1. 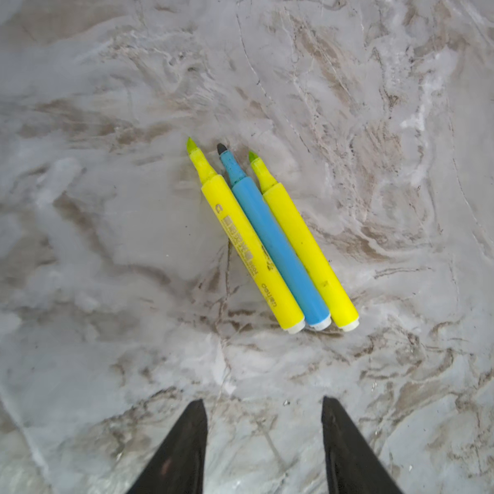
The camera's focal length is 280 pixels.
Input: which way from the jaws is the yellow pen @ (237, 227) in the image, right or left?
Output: left
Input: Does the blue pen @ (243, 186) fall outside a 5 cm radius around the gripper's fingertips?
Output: yes
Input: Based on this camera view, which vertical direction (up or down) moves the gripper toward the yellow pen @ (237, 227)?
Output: up
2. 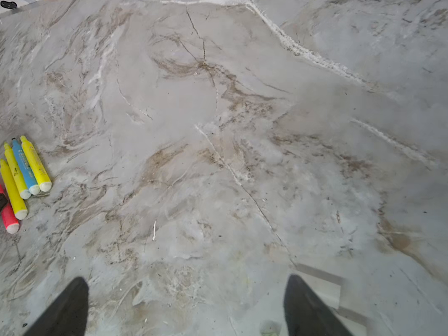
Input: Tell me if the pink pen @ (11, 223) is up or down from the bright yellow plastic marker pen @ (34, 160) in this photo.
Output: down
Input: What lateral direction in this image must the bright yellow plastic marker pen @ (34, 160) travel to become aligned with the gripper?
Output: right
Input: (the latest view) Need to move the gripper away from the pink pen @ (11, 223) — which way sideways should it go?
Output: right
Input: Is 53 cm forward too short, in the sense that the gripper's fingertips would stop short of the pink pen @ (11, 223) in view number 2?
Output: no
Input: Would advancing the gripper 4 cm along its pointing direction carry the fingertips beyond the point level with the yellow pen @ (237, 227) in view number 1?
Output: no
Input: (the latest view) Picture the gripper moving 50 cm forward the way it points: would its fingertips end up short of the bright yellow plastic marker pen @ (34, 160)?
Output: no
